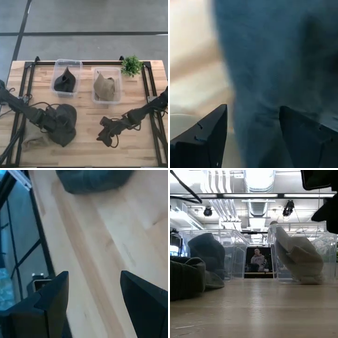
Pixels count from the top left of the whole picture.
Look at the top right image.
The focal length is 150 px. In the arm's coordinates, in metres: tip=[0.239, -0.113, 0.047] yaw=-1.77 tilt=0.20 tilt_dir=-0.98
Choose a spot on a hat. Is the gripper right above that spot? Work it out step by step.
Hat: pixel (301, 55)
Where the gripper would land: (243, 91)
Gap right in the picture: about 0.061 m
Gap up in the picture: about 0.039 m
Picture right, in the arm's axes = (cos(yaw), sin(yaw)) = (cos(-1.77), sin(-1.77)) = (-0.198, -0.980)
Picture up, in the arm's axes = (-sin(yaw), cos(yaw)) = (0.980, -0.198)
Move = gap right * picture right + gap up * picture up = 0.061 * (-0.198, -0.980) + 0.039 * (0.980, -0.198) = (0.026, -0.068) m
Target = tip + move = (0.239, -0.113) + (0.026, -0.068) = (0.265, -0.181) m
Length of the move = sqrt(0.026^2 + (-0.068)^2) = 0.073 m
Lined up (within 0.02 m)? 0.073 >= 0.02, so no
